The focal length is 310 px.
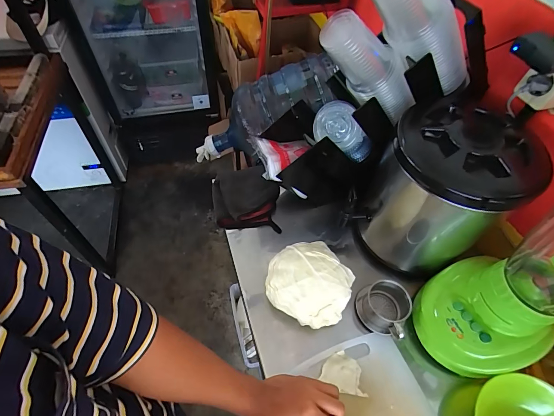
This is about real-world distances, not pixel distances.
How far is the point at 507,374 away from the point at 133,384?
21.50 inches

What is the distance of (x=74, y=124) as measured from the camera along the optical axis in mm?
1260

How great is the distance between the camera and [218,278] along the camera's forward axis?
4.593ft

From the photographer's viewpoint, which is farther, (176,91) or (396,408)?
(176,91)

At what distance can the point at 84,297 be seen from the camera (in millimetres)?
309

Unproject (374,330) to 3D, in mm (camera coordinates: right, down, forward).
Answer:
(179, 226, 590)

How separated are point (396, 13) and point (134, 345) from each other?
21.75 inches

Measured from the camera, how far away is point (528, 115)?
1.695 ft

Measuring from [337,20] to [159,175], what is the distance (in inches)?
58.03

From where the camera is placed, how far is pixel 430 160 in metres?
0.483

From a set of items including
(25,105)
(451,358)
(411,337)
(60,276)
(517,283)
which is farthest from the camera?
(25,105)

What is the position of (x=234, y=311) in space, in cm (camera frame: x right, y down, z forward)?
(-16.1, 38.8, 116.9)

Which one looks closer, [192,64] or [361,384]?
[361,384]

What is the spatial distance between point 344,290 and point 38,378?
44.4cm

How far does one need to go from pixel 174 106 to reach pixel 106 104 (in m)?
0.319

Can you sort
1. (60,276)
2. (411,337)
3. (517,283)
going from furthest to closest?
(411,337) → (517,283) → (60,276)

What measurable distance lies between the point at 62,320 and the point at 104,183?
153.0cm

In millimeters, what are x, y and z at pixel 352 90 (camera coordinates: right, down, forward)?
(129, -204, 527)

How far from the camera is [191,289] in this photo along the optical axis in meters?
1.361

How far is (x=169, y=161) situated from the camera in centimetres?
167.9

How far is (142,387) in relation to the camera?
38.6 cm

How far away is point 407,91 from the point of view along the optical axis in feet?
1.725
